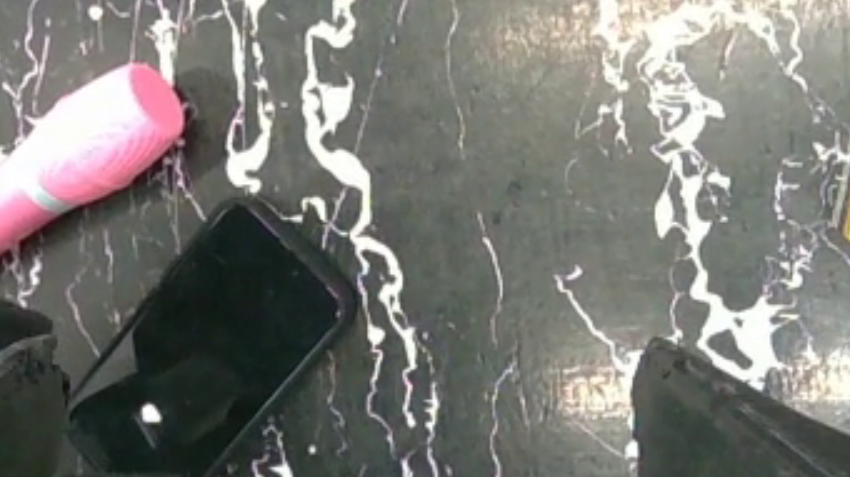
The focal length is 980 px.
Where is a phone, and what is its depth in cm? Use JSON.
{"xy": [248, 305], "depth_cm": 41.7}
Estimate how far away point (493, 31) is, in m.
0.38
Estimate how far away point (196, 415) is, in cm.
43.1
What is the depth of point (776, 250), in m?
0.35
